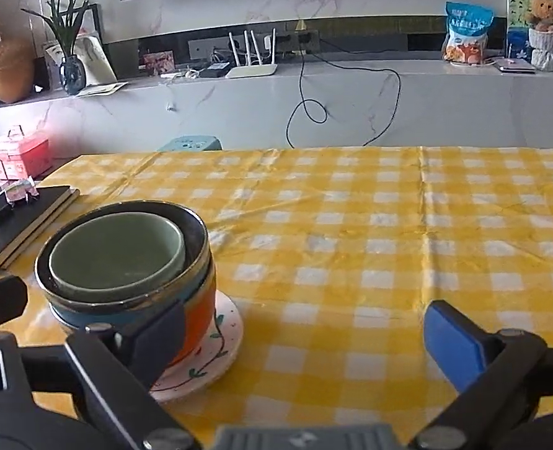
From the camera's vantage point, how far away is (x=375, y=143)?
1.660 meters

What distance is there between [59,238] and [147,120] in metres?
1.617

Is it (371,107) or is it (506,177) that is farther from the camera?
(371,107)

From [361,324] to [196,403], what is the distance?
0.146m

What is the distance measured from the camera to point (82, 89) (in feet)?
6.281

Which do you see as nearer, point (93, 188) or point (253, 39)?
point (93, 188)

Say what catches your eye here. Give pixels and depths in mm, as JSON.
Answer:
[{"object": "yellow checked cloth", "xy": [438, 237], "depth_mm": 462}]

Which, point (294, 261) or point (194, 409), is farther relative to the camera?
point (294, 261)

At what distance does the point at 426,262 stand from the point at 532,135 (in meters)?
1.378

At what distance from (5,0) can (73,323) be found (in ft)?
7.954

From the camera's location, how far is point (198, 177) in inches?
26.18

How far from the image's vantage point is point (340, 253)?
1.507ft

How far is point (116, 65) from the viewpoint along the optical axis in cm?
201.7

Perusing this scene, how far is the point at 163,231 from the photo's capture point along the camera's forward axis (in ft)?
1.067

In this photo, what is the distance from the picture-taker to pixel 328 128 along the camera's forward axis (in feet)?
5.478

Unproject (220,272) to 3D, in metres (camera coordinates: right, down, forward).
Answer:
(-0.055, 0.046, 0.455)

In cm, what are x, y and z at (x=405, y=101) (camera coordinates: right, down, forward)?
(45.4, -43.4, 155.8)

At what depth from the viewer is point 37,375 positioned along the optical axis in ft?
0.274
